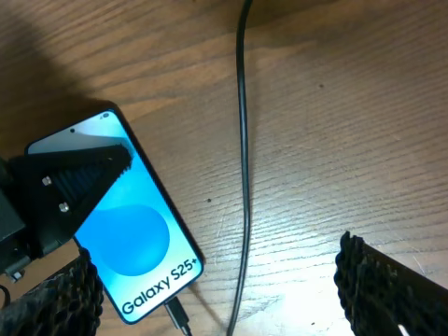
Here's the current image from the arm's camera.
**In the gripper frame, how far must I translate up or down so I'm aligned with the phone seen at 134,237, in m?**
Down: 0.087 metres

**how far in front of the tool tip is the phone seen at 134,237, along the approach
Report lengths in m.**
Approximately 0.133 metres

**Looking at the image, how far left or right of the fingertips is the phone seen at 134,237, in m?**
Left: 0.062 metres

